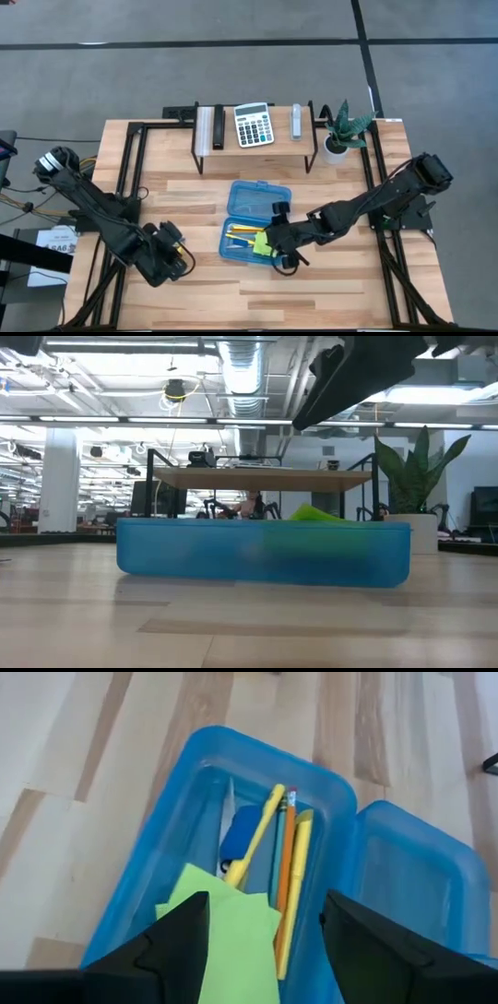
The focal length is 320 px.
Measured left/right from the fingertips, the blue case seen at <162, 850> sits 6 cm to the left.
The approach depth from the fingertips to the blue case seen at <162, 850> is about 13 cm.
